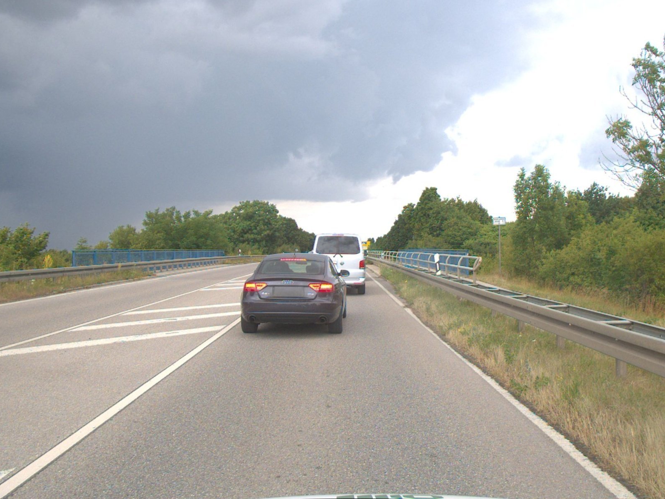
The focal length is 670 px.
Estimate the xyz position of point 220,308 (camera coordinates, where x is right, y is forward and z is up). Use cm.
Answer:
(-278, 1688, -141)

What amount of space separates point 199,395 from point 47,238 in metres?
25.7

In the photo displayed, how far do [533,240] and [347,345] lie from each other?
19332 millimetres

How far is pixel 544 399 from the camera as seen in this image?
636 centimetres

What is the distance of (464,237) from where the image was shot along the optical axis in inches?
2502

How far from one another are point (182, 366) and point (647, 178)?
10.3m

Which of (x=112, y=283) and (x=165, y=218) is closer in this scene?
(x=112, y=283)

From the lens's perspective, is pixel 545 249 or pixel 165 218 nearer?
pixel 545 249

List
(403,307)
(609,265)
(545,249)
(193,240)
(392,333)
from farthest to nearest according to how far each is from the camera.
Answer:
(193,240) → (545,249) → (609,265) → (403,307) → (392,333)

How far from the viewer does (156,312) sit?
15.6m

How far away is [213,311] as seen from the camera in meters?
16.0

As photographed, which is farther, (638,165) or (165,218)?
(165,218)

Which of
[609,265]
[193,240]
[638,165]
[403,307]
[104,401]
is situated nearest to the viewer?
[104,401]

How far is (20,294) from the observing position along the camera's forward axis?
1983 cm

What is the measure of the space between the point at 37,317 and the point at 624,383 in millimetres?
12300

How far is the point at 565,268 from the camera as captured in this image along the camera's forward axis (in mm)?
23669

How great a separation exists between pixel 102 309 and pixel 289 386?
10686 millimetres

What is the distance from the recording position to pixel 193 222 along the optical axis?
60962mm

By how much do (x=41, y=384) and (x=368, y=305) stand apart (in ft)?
36.9

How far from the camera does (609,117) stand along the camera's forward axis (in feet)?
49.4

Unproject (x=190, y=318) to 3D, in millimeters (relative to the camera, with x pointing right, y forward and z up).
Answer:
(-3027, 14468, -1413)

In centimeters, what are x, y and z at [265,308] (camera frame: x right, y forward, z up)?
(-112, 1124, -93)

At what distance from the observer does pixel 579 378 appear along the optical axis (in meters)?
6.14
